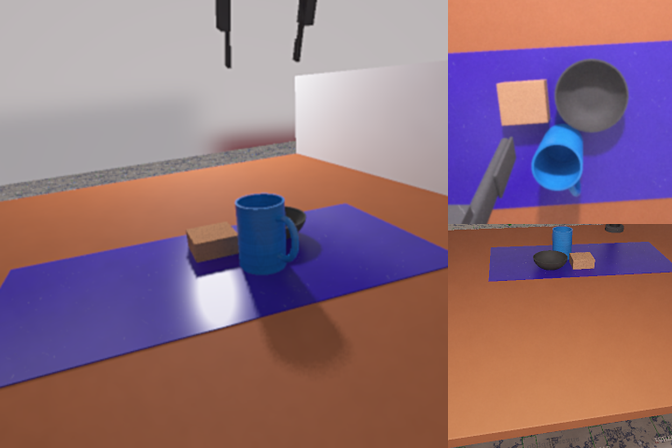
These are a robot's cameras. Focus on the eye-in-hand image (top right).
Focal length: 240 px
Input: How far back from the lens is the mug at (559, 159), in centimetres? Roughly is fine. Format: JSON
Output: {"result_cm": 47}
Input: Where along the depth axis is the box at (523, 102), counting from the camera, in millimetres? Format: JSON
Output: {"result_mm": 421}
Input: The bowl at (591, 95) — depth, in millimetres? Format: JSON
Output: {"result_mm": 437}
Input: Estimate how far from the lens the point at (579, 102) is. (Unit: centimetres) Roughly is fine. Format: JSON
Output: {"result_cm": 44}
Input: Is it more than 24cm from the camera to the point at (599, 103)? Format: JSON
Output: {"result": true}
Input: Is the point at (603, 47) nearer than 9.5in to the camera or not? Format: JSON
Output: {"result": false}
